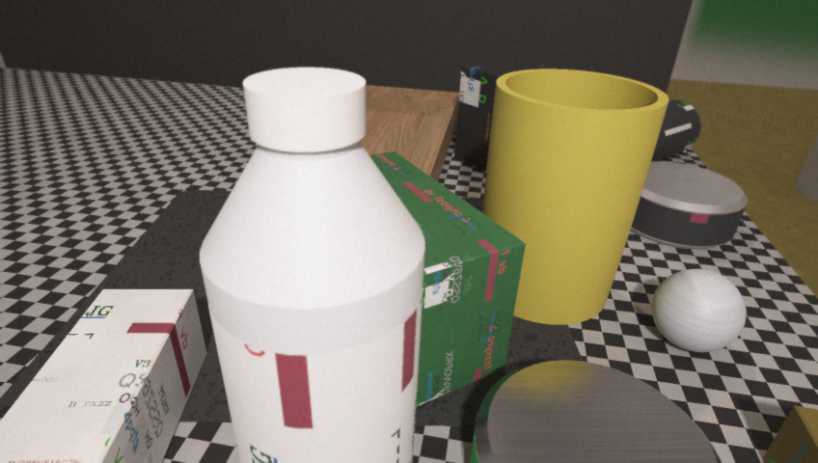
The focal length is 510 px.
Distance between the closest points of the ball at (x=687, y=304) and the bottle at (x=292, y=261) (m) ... 0.14
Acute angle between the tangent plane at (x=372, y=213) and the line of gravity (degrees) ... 33
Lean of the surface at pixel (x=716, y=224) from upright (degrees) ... 0
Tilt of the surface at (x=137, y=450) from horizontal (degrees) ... 90
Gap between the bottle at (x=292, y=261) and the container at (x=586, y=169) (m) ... 0.10
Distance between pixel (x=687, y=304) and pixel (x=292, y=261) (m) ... 0.21
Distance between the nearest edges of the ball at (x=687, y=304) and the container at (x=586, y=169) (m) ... 0.02
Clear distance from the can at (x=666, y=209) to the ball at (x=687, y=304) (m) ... 0.08
